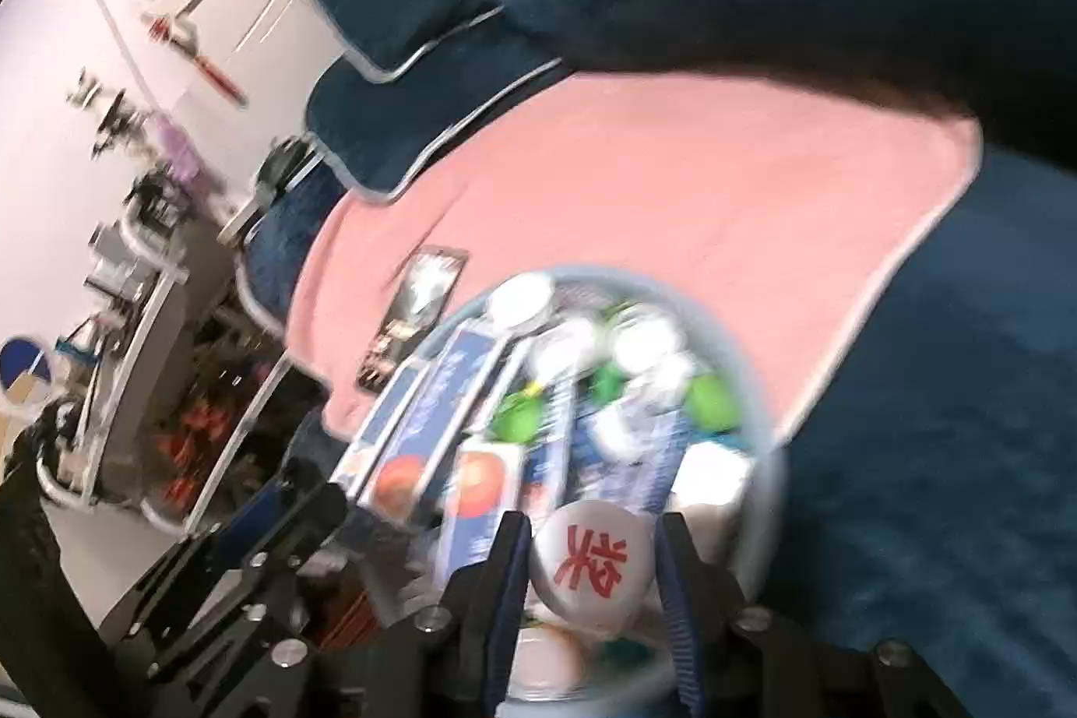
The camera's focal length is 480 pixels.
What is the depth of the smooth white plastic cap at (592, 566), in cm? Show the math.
Real size ≈ 3.3 cm
Endpoints: (583, 631), (602, 501)
Apparent size = √((602 - 583)² + (631 - 501)²) = 131 px
Depth = focal length × real size / apparent size = 480 × 3.3 / 131 = 12.1 cm
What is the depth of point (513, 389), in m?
0.265
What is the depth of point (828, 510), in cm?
23.8
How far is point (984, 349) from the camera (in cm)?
22.3
